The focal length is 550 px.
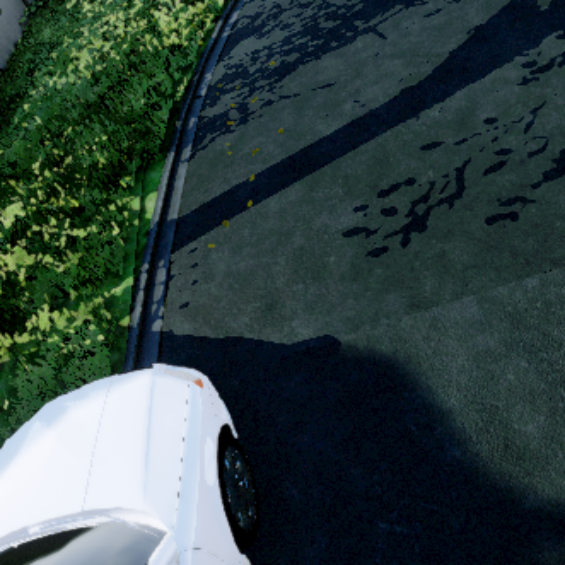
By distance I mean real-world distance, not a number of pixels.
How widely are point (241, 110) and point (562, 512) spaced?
17.8ft

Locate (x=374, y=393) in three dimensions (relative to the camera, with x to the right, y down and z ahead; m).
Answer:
(0.61, 0.74, 3.89)

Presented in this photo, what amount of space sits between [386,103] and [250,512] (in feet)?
13.9

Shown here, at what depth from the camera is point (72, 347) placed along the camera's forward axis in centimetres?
520

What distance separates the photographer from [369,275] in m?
4.51

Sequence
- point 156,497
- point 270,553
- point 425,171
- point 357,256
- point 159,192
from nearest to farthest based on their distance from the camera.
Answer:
point 156,497, point 270,553, point 357,256, point 425,171, point 159,192

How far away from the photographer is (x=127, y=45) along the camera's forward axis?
969 centimetres

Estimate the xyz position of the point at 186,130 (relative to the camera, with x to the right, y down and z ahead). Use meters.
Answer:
(-1.30, -2.05, 7.10)

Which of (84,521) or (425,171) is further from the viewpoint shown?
(425,171)

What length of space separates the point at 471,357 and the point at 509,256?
0.87 meters

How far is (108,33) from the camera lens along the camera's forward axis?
34.0 feet

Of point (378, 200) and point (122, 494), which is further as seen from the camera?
point (378, 200)

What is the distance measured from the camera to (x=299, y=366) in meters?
4.23

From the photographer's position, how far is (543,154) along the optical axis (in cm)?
462

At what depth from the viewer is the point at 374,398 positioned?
387 cm

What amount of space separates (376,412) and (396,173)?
232 centimetres

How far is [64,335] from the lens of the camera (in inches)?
212

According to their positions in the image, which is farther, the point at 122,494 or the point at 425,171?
the point at 425,171

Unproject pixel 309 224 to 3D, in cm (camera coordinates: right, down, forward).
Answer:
(23, -56, 512)

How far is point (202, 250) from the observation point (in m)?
5.48

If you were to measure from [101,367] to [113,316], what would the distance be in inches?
27.5

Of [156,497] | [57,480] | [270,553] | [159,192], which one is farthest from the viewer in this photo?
[159,192]

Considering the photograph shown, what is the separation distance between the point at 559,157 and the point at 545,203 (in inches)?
20.0
